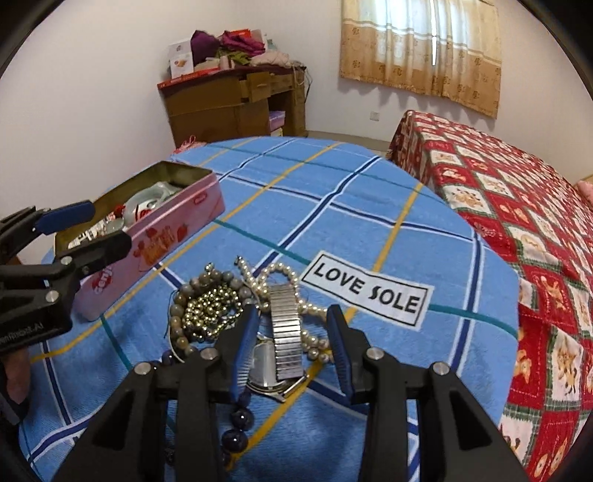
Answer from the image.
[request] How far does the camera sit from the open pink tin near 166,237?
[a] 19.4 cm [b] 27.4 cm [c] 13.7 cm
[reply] a
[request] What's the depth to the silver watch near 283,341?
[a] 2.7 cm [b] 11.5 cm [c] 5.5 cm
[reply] b
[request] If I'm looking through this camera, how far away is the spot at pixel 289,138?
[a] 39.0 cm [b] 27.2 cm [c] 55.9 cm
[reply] a
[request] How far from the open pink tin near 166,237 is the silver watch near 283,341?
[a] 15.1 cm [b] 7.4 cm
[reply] a
